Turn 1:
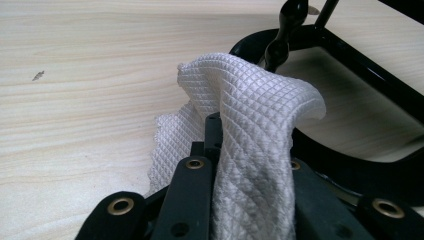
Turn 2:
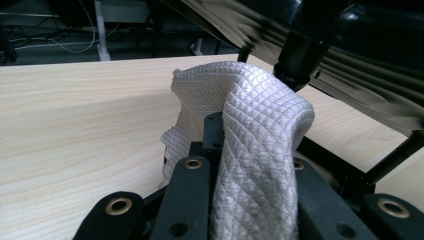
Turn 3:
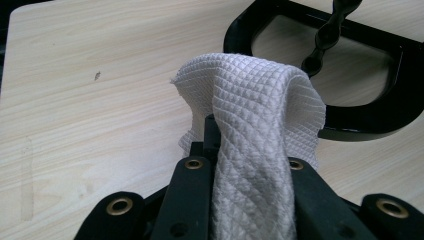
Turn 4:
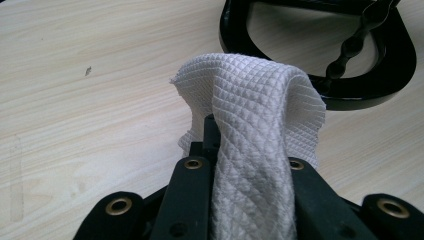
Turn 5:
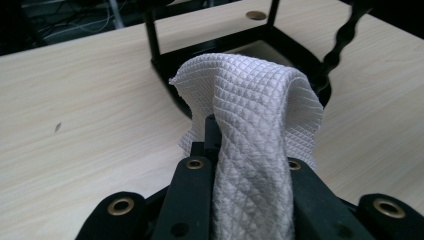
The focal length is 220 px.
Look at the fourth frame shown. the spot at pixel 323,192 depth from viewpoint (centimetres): 6.7
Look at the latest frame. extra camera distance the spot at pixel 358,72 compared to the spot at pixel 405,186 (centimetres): 13.1
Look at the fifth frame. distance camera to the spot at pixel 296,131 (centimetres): 11.0
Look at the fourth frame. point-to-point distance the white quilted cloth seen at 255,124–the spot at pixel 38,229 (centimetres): 20.7
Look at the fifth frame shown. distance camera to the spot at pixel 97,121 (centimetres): 30.0
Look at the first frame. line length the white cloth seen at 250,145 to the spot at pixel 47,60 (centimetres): 26.0
